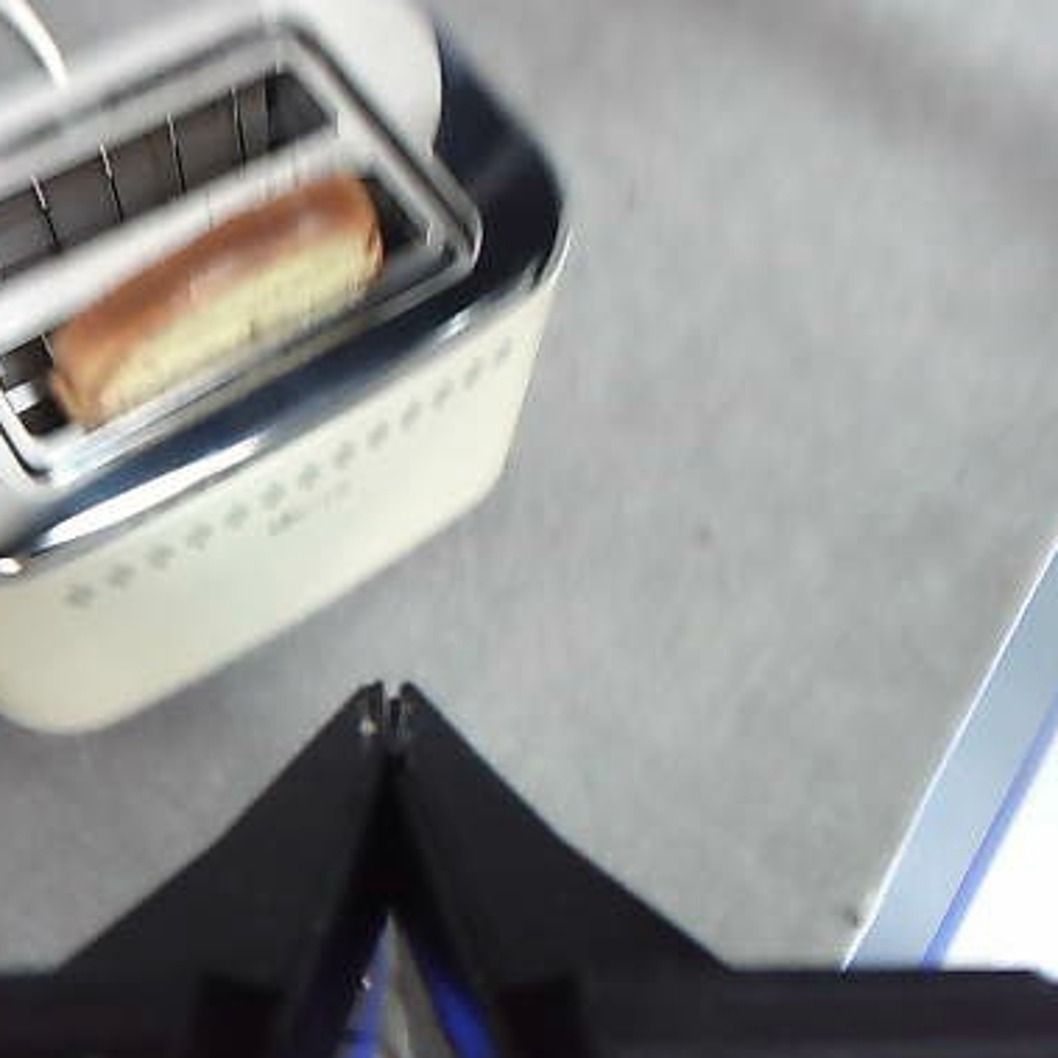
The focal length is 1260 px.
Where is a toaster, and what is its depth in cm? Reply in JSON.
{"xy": [82, 565], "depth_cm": 37.1}
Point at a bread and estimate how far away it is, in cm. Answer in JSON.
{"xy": [288, 261], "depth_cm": 36.4}
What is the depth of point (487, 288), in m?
0.40
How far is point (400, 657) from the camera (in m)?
0.53
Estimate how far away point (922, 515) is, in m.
0.58
